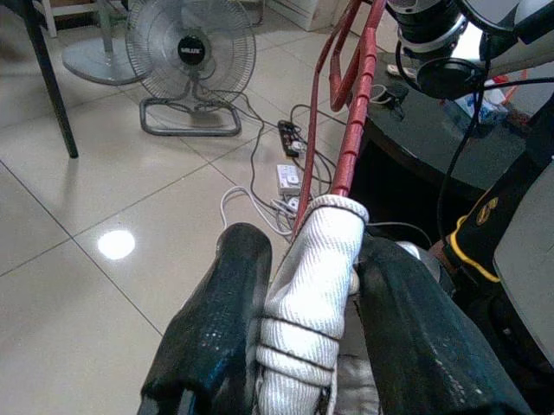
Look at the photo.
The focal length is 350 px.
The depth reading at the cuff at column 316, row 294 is 0.082 m.
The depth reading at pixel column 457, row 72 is 0.394 m.
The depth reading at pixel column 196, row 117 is 1.447 m.
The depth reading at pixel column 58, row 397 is 0.814 m.
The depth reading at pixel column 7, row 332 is 0.860 m.
